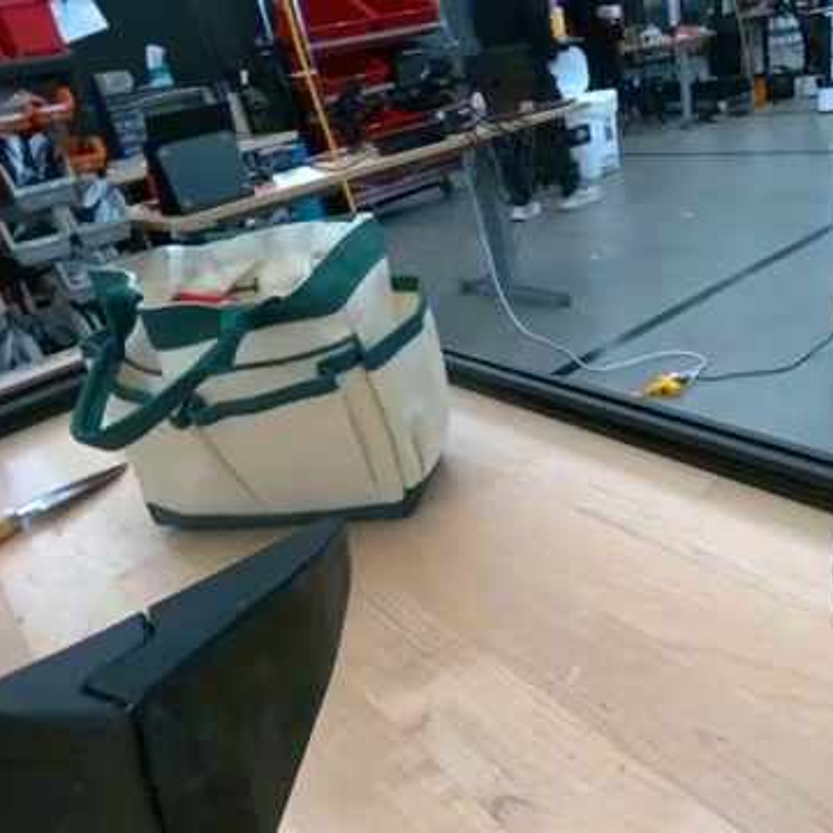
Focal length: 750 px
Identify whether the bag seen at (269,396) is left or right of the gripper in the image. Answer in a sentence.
I'd say left.
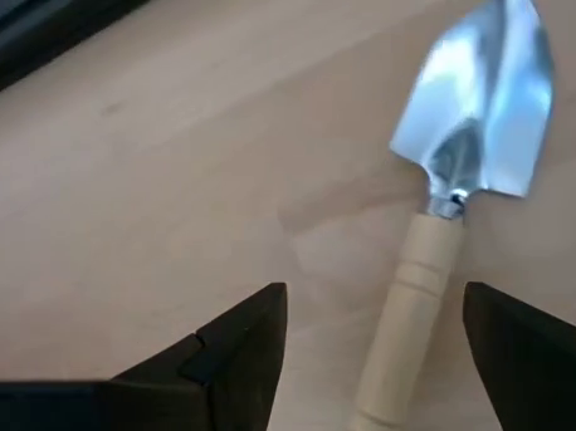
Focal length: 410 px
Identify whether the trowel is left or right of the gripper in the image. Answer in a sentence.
I'd say right.
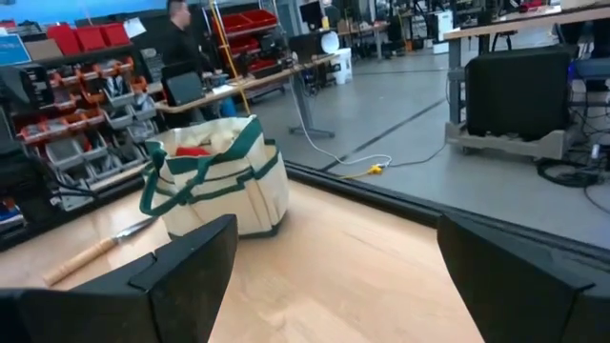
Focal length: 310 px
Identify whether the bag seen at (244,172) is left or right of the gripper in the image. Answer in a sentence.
I'd say left.
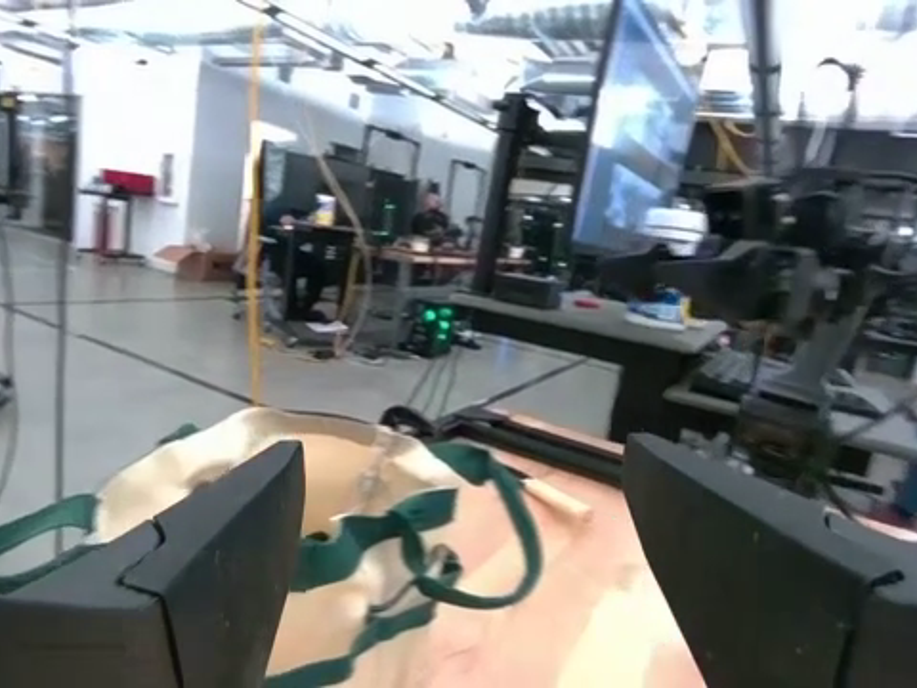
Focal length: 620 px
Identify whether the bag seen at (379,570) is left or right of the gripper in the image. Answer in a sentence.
I'd say left.
